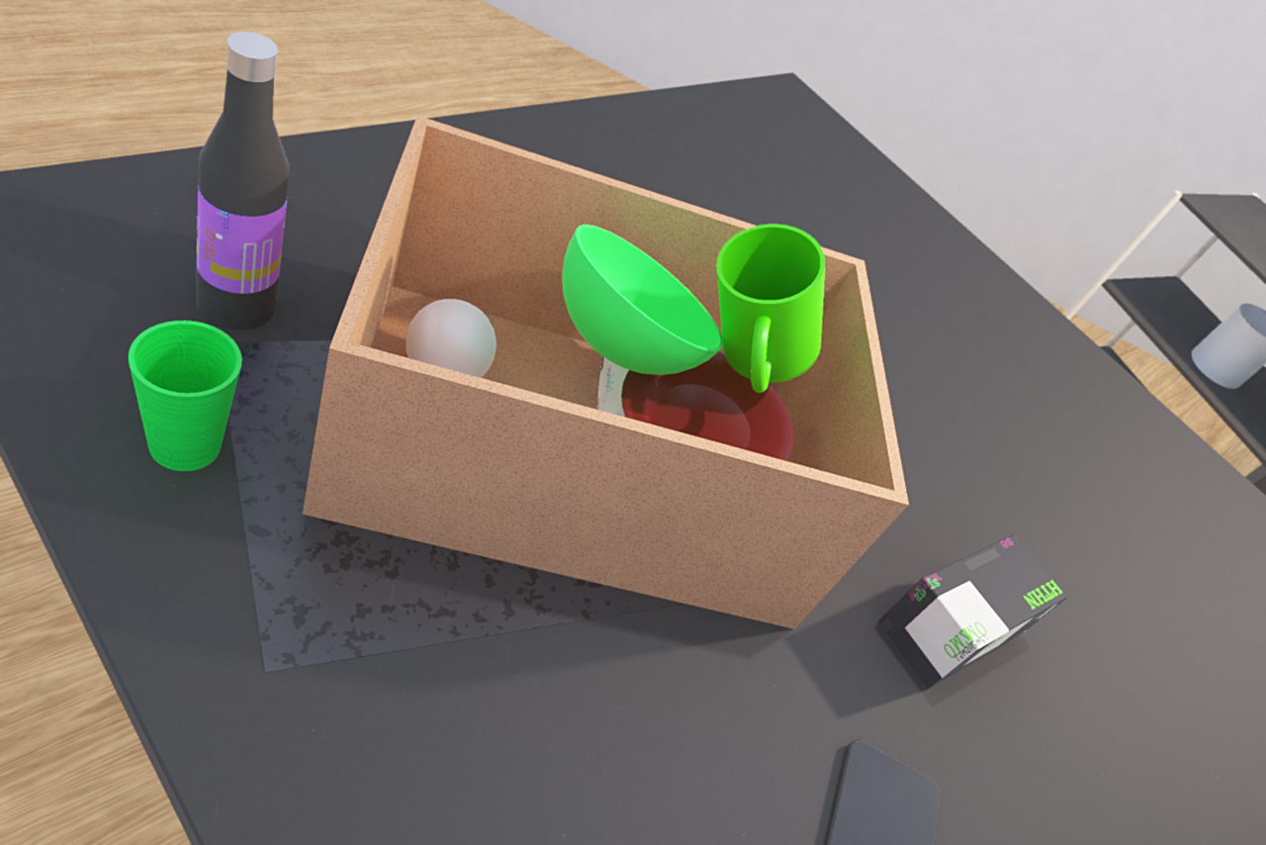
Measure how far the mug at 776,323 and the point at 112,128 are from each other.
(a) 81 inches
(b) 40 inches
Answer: a
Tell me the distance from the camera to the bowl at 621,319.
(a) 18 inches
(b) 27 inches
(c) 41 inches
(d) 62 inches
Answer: b
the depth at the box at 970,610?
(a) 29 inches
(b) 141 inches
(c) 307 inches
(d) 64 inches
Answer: a
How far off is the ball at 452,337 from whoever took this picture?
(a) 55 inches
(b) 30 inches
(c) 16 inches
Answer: b
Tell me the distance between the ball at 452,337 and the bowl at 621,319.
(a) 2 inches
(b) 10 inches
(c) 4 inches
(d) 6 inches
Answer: d
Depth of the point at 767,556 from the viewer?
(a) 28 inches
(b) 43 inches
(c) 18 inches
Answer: a
